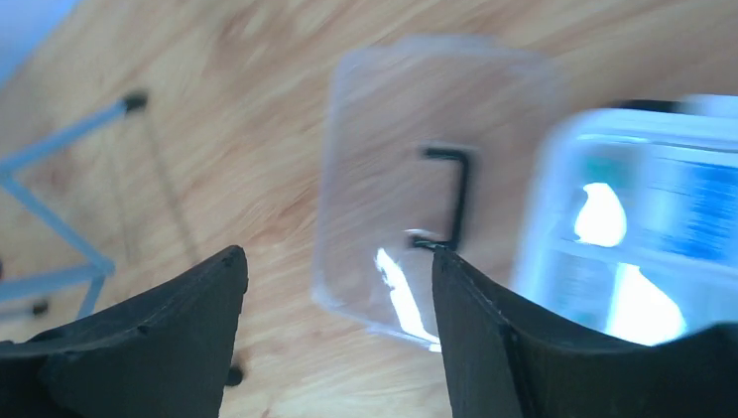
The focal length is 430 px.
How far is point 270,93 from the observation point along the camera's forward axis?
0.39 metres

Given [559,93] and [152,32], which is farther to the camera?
[152,32]

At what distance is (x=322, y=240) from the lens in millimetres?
378

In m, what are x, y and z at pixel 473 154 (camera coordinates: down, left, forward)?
(-0.041, -0.079, 0.325)

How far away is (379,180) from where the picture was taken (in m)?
0.35

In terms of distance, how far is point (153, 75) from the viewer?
0.44 metres

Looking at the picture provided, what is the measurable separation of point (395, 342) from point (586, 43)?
10.51 inches

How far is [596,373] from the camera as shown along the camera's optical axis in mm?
48

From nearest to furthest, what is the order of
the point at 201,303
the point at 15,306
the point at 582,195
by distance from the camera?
the point at 201,303 < the point at 582,195 < the point at 15,306

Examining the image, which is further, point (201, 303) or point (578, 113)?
point (578, 113)

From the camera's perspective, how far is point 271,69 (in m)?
0.39

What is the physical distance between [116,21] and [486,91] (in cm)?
40.6

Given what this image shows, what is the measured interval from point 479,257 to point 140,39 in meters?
0.41

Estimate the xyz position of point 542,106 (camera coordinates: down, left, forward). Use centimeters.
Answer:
(-7.3, -12.3, 30.6)

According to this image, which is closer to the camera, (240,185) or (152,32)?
(240,185)

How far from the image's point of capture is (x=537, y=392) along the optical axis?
0.209 feet

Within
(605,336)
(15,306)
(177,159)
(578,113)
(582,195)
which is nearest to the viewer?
(605,336)

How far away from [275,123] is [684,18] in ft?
1.02

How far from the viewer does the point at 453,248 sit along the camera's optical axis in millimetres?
317

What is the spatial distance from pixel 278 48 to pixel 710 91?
32.4 cm

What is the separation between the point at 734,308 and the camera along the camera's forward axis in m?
0.18

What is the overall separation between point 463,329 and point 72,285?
562 millimetres

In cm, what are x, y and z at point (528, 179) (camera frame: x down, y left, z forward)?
(-2.2, -11.6, 31.3)
